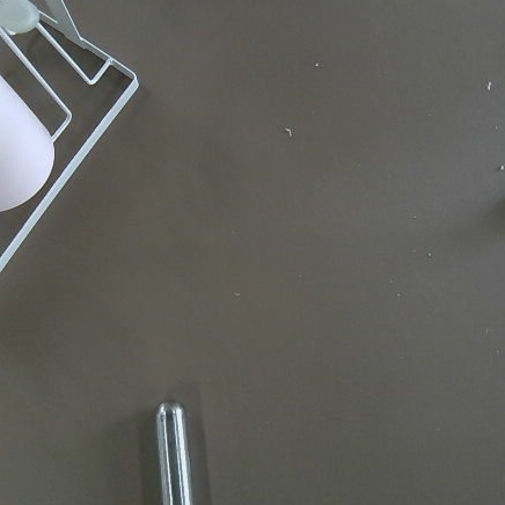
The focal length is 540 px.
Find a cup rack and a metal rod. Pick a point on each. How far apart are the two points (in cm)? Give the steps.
Cup rack: at (61, 21), depth ≈ 41.0 cm
Metal rod: at (169, 415), depth ≈ 38.7 cm
Difference in the image plane ≈ 30.4 cm
Depth difference = 41.0 − 38.7 = 2.3 cm
Distance = √(difference in the image plane² + depth difference²) = √(30.4² + 2.3²) = 30.5 cm
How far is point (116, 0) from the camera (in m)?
0.45
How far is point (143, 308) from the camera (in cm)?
41.2
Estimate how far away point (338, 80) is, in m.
0.45
